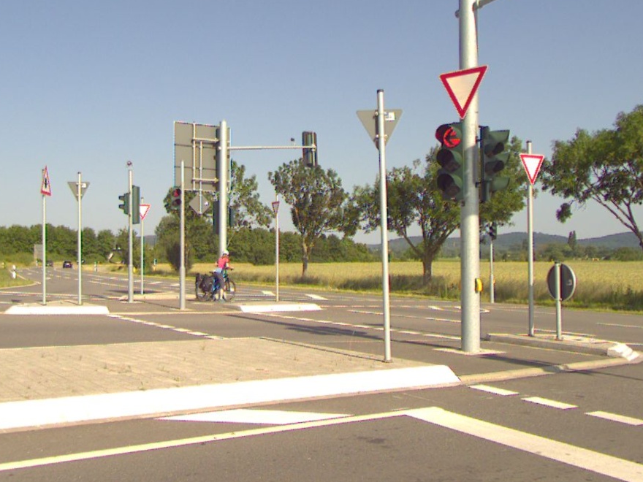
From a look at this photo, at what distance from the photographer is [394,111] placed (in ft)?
30.4

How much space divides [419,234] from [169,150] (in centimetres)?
2667

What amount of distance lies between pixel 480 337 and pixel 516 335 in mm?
596

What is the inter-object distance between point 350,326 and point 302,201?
148 ft

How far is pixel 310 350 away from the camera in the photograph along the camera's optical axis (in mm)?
9289

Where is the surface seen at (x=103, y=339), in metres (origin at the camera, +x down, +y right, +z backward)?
(1.37, -3.12, -9.95)

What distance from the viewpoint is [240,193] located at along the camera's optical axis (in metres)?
69.7

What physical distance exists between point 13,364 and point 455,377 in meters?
4.96

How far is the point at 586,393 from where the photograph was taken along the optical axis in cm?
808

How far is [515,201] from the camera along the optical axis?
4400 centimetres

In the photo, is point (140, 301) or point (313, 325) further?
point (140, 301)

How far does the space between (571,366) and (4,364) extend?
22.7 ft

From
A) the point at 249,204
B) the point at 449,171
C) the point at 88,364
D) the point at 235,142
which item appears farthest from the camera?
the point at 249,204

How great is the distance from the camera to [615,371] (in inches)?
375

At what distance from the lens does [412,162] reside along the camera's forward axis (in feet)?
160

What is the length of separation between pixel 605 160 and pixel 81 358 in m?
35.4

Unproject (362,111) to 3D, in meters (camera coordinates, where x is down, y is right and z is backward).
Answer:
(-1.56, 0.48, -9.21)

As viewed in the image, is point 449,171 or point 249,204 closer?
point 449,171

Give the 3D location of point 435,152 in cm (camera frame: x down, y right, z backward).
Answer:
(-130, 168, -1148)

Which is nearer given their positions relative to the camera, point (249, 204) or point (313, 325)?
point (313, 325)

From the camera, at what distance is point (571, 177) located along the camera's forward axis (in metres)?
37.1

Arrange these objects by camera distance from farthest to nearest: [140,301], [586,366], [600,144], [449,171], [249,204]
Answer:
[249,204] → [600,144] → [140,301] → [449,171] → [586,366]

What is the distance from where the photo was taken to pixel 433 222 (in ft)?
155
